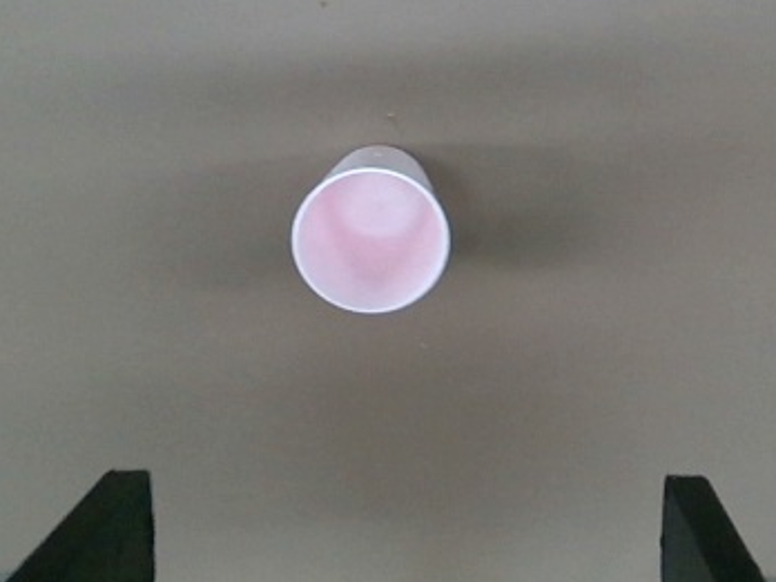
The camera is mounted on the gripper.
Prompt: whats the distance gripper tips -> the pink cup
Reply in plain English.
Response: Something like 343 mm.

